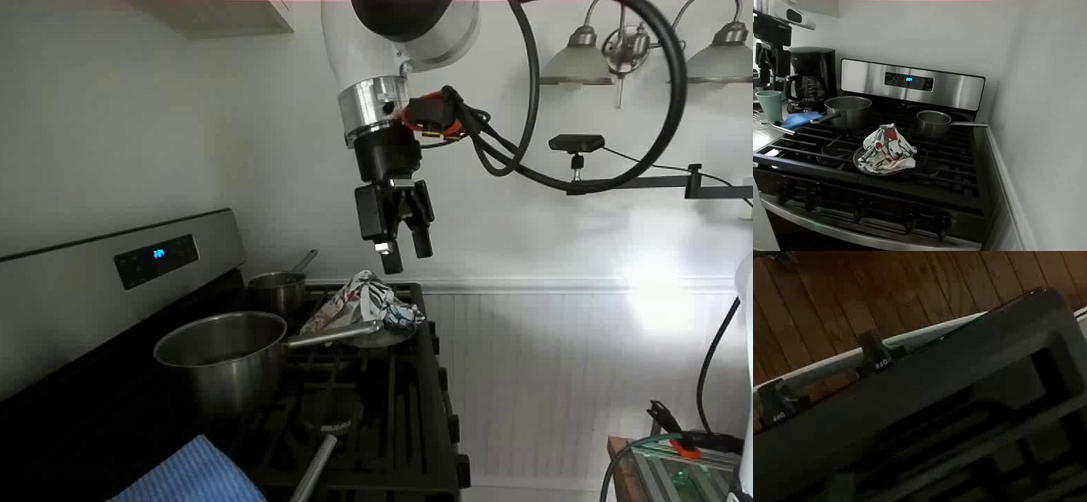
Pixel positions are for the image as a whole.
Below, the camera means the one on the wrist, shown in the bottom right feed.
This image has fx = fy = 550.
Input: Pixel 899,325 vs pixel 1077,352: is the first one nearer the camera?
Output: no
Input: Less than 50 cm from the camera: is that where pixel 855,421 is?
Output: yes
Input: Of the two, pixel 873,274 and pixel 876,413, which is closest to the camera? Reply in plain English.
Output: Pixel 876,413 is closest.
Input: For this image, determine the depth of pixel 1048,329. Answer in centimetres. Reply in plain English.
Output: 38.6 cm from the camera.
Input: Let me know the depth of pixel 983,341. Answer in centimetres. Reply in plain English.
Output: Pixel 983,341 sits about 38.5 cm away.
